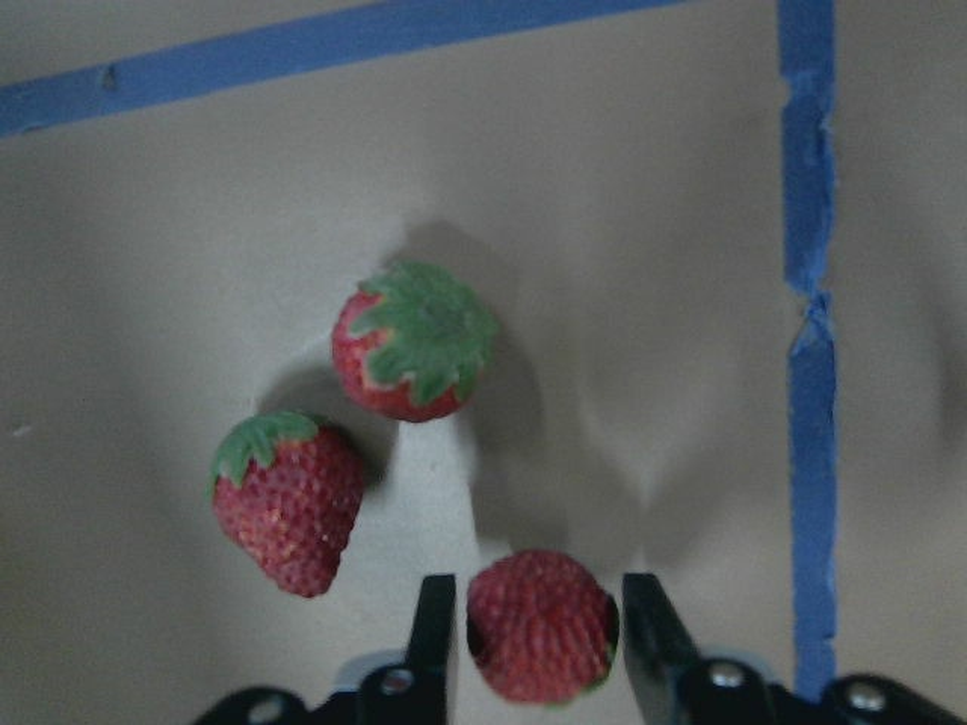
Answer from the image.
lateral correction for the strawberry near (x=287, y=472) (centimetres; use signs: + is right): -5
